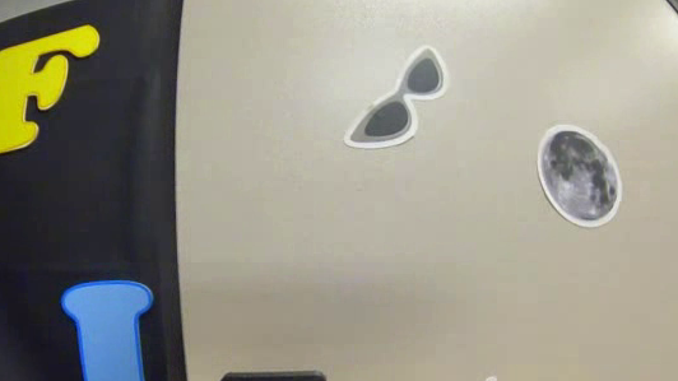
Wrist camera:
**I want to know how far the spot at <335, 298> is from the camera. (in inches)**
About 4.9 in from the camera.

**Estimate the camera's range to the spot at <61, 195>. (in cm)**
53.4 cm from the camera.

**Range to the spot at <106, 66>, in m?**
0.614 m, roughly.

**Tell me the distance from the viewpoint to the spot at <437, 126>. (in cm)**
It's 13.9 cm away.

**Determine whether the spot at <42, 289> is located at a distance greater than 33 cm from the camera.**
Yes

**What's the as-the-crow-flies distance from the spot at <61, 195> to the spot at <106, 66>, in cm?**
That's roughly 27.4 cm.

